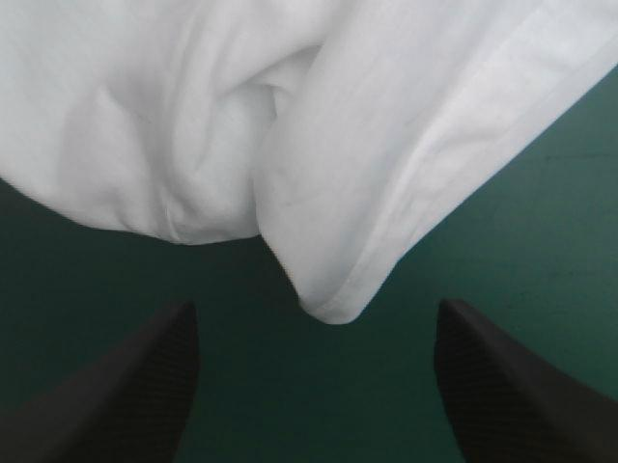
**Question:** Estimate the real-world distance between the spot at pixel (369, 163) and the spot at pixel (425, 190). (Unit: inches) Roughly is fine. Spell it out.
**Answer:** One inch

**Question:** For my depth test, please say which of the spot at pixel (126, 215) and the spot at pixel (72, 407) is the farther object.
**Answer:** The spot at pixel (126, 215)

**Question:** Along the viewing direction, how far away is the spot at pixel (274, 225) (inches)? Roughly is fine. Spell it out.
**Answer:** Six inches

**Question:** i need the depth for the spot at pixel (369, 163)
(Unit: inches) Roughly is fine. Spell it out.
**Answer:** Six inches

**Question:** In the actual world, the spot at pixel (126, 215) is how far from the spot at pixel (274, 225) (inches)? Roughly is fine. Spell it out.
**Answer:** Two inches

